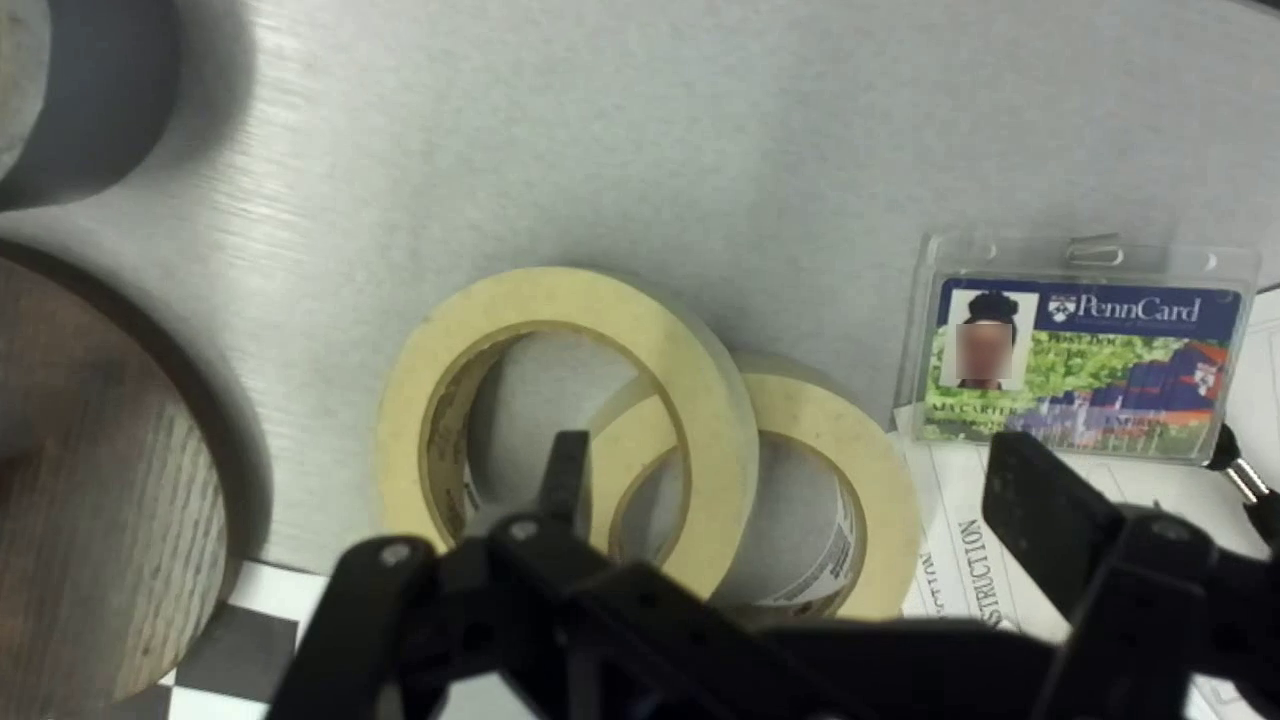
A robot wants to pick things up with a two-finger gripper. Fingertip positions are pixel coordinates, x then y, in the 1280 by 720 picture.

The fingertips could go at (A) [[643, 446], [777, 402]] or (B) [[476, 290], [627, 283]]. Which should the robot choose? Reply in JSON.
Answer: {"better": "A", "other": "too_narrow"}

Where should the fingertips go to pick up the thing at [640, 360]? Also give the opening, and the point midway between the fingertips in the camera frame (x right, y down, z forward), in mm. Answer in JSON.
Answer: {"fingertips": [[546, 218], [561, 352]], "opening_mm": 40, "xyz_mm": [-26, -22, 216]}

